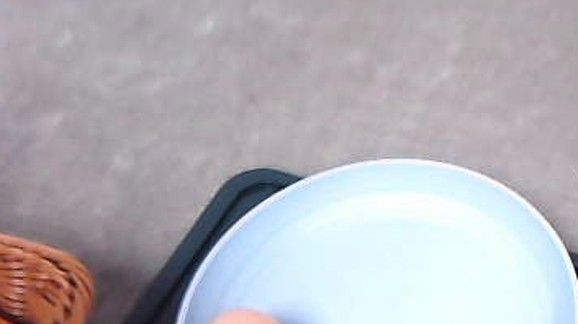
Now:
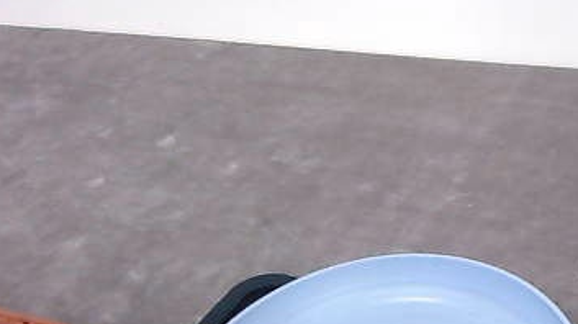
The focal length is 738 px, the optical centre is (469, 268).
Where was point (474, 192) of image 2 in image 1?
[470, 67]
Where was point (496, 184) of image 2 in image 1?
[494, 56]
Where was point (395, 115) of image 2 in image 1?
out of view
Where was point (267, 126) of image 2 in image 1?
out of view
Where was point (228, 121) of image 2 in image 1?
out of view
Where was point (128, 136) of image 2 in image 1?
out of view
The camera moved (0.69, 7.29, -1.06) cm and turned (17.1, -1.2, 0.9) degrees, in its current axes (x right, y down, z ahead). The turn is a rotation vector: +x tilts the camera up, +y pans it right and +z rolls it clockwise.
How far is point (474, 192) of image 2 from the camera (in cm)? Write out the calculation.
Match in image 1: (470, 67)
Lens distortion: small
Without the rotation = (470, 67) rotated by (-17.1, 1.2, -0.9) degrees = (484, 292)
Disparity in y = 292 − 192 = 100 px
Pixels from centre = 292 − 268 = 24 px
Depth = (focal length × move down − pixels from centre × move ahead) / disparity = (738 × 7.29 − 24 × (-1.06)) / 100 = (5380.02 − (-25.44)) / 100 = 5405.46 / 100 = 54.1 cm
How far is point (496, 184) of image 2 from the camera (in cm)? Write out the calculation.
Match in image 1: (494, 56)
Lens distortion: small
Without the rotation = (494, 56) rotated by (-17.1, 1.2, -0.9) degrees = (507, 281)
Disparity in y = 281 − 184 = 97 px
Pixels from centre = 281 − 268 = 13 px
Depth = (focal length × move down − pixels from centre × move ahead) / disparity = (738 × 7.29 − 13 × (-1.06)) / 97 = (5380.02 − (-13.78)) / 97 = 5393.8 / 97 = 55.6 cm
